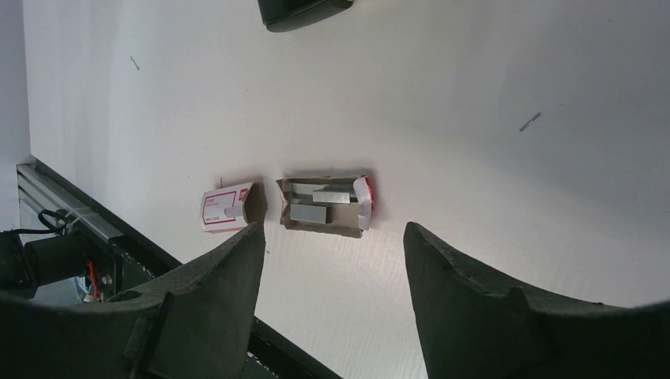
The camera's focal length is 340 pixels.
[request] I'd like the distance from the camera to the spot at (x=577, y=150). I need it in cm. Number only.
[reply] 16.4
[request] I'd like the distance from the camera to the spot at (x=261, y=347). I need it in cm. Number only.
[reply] 32.2
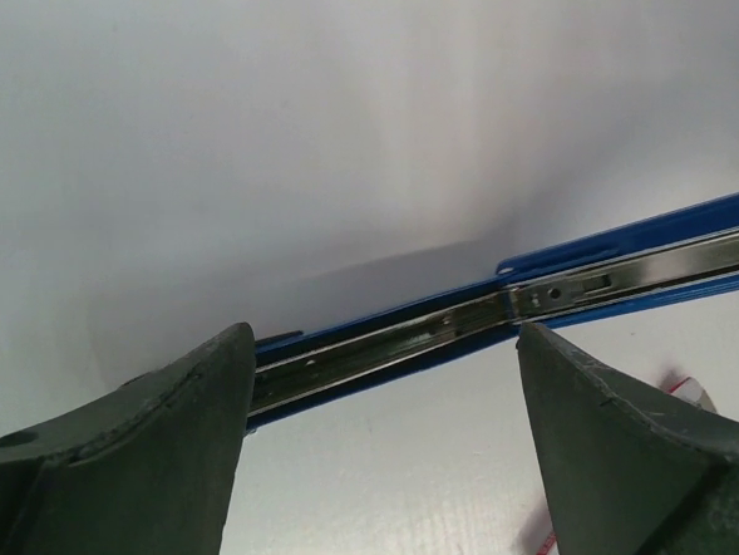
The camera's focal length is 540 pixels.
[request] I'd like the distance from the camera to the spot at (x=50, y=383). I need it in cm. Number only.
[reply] 16.7
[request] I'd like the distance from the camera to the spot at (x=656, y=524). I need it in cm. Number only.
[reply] 7.2
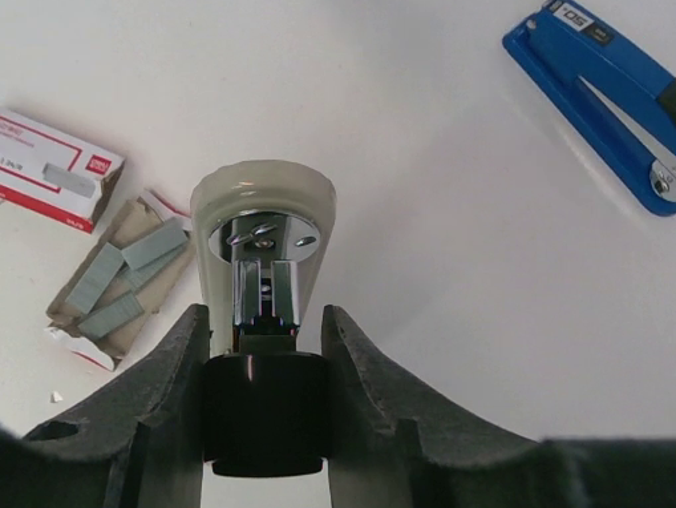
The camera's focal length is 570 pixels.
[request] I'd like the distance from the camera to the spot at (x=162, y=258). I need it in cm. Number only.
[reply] 27.7
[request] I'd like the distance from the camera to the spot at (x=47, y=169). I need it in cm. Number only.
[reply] 25.3
